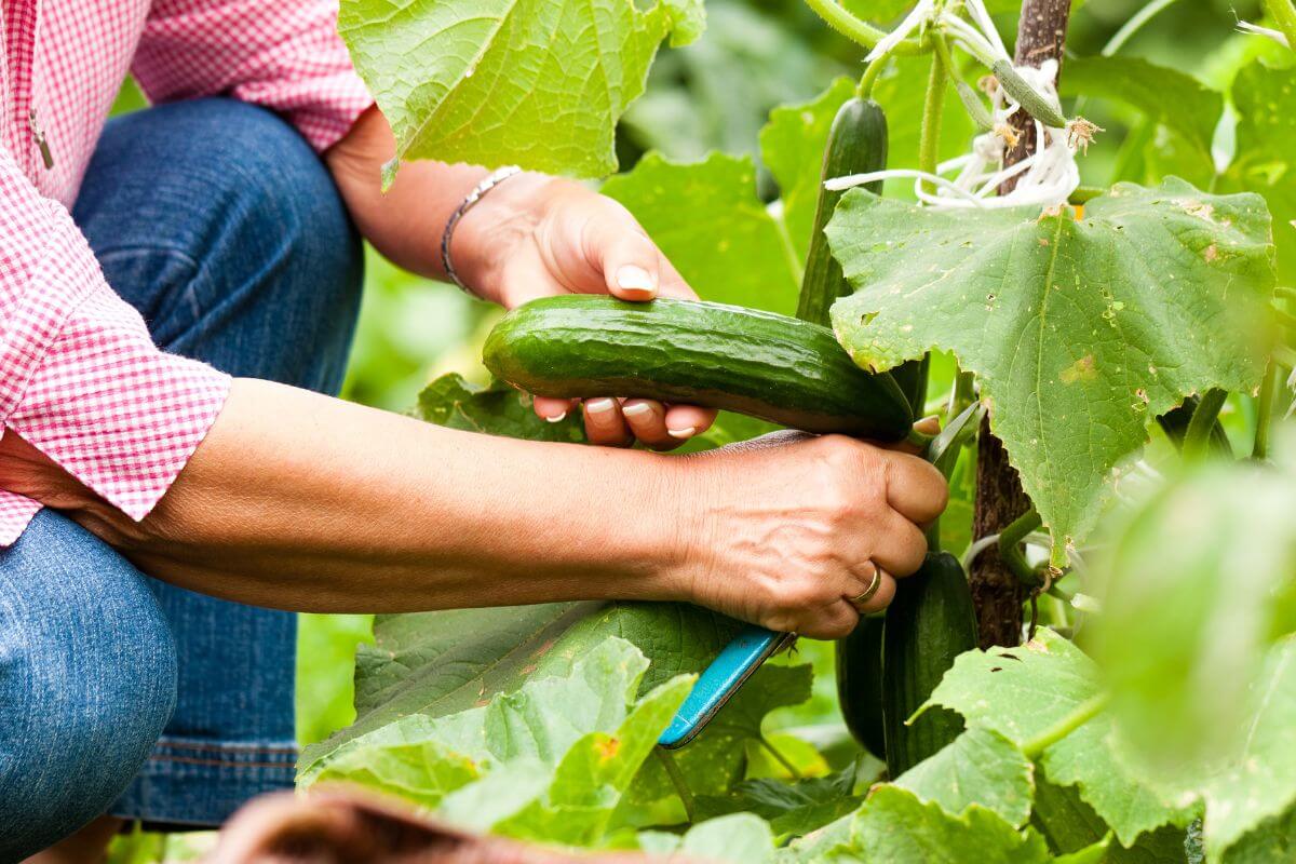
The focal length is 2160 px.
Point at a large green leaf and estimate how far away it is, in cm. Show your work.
Location: (1065, 319)
Endpoints: (836, 304), (1259, 335)
Span in the image = sqrt((1259 - 836)^2 + (335 - 304)^2) = 424 px
True span: about 18.0 cm
Distance from the camera = focal length * true span / span in the image = 2160 * 18.0 / 424 = 91.7 cm
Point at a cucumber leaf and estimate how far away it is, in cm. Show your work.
Location: (504, 657)
Endpoints: (302, 754), (733, 622)
Span in the image = sqrt((733 - 302)^2 + (754 - 622)^2) = 451 px
True span: about 21.0 cm
Distance from the camera = focal length * true span / span in the image = 2160 * 21.0 / 451 = 100.6 cm
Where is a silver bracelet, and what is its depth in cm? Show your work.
Location: (462, 210)
Endpoints: (446, 274), (505, 164)
Span in the image = sqrt((505 - 446)^2 + (274 - 164)^2) = 125 px
True span: about 7.0 cm
Distance from the camera = focal length * true span / span in the image = 2160 * 7.0 / 125 = 121.0 cm
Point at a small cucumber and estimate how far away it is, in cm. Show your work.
Location: (696, 361)
Endpoints: (490, 333), (902, 395)
Span in the image = sqrt((902 - 490)^2 + (395 - 333)^2) = 417 px
True span: about 18.9 cm
Distance from the camera = focal length * true span / span in the image = 2160 * 18.9 / 417 = 97.9 cm
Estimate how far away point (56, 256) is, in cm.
94.1
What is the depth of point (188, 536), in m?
0.964
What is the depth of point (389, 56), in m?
0.990
